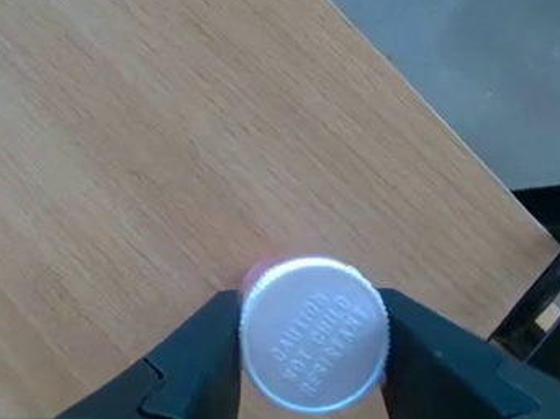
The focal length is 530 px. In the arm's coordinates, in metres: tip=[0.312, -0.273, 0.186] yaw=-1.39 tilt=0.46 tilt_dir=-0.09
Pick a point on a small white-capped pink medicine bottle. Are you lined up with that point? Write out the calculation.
Small white-capped pink medicine bottle: at (315, 336)
Spot straight below the gripper: (315, 310)
Gap right in the image: about -0.004 m
Gap up in the image: about -0.003 m
Image right, in the arm's axes = (cos(yaw), sin(yaw)) = (cos(-1.39), sin(-1.39)) = (0.180, -0.984)
Image up, in the arm's axes = (-sin(yaw), cos(yaw)) = (0.984, 0.180)
Move = gap right * image right + gap up * image up = -0.004 * (0.180, -0.984) + (-0.003) * (0.984, 0.180) = (-0.004, 0.003) m
New position = tip + move = (0.312, -0.273) + (-0.004, 0.003) = (0.308, -0.270) m
Length of the move = sqrt((-0.004)^2 + 0.003^2) = 0.005 m
Lined up (within 0.02 m)? 0.005 < 0.02, so yes
